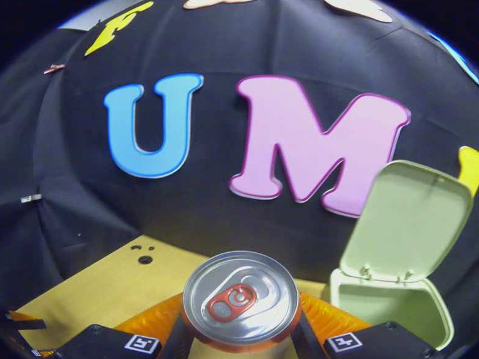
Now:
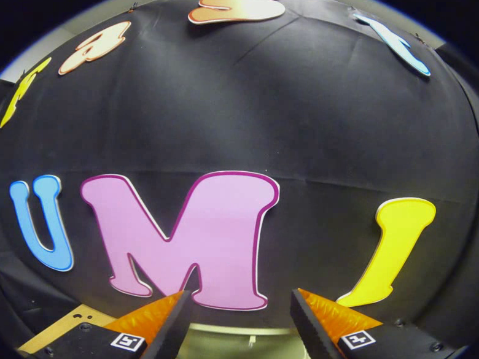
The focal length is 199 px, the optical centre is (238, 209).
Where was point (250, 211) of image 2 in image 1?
[391, 124]
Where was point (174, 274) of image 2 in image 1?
[317, 168]
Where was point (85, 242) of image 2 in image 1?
[217, 135]
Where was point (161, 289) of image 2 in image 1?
[294, 188]
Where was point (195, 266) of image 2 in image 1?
[342, 160]
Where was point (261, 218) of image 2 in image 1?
[397, 131]
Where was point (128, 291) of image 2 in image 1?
[248, 193]
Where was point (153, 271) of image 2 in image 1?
[295, 164]
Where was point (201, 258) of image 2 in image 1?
[349, 153]
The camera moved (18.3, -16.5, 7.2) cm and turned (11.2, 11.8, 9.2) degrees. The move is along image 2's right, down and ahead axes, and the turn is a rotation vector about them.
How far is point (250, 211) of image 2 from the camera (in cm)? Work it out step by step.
Match in image 1: (391, 124)
Lens distortion: too large to triangulate
Estimated depth: about 27.3 cm
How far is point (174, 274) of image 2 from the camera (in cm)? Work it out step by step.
Match in image 1: (317, 168)
Lens distortion: too large to triangulate
Estimated depth: about 32.5 cm
